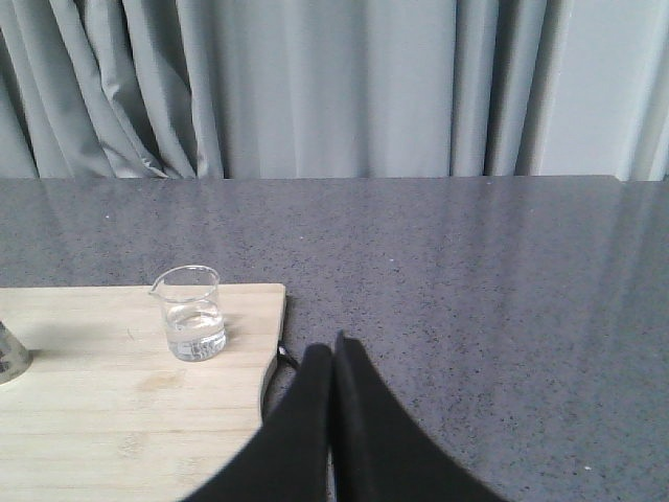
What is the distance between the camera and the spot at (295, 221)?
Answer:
Depth: 665 mm.
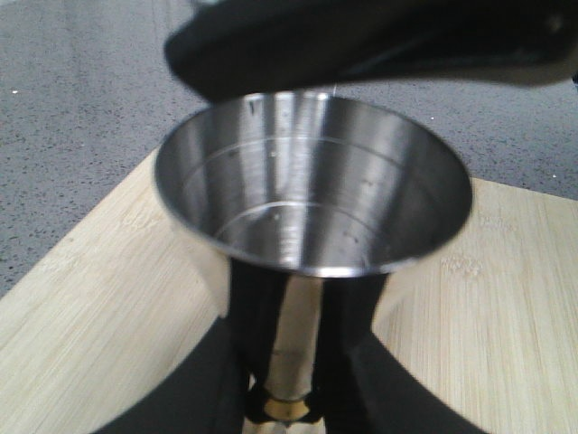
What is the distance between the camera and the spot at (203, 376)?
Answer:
Depth: 74 mm.
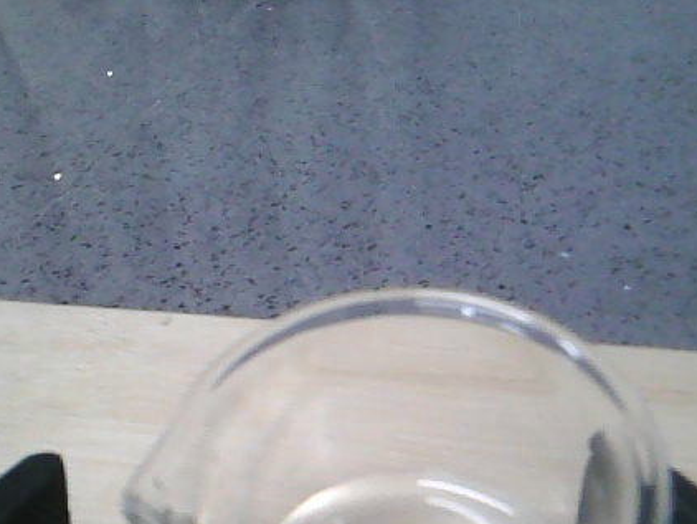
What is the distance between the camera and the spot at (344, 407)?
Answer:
Depth: 159 mm.
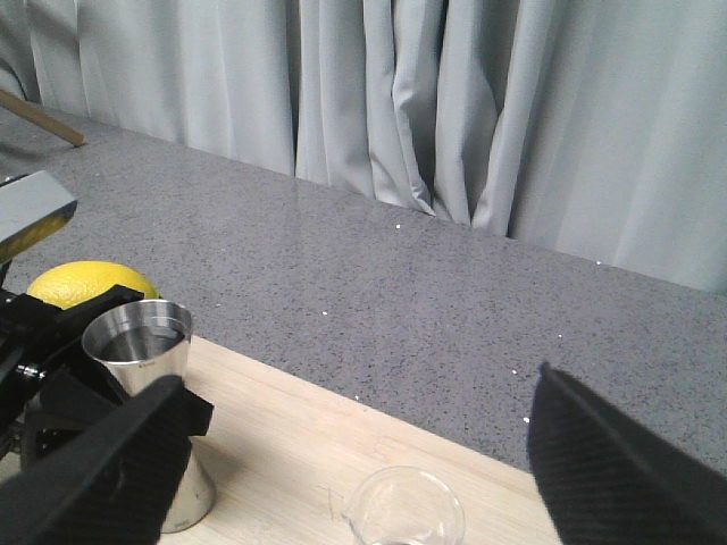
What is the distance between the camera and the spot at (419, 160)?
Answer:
Depth: 632 mm.
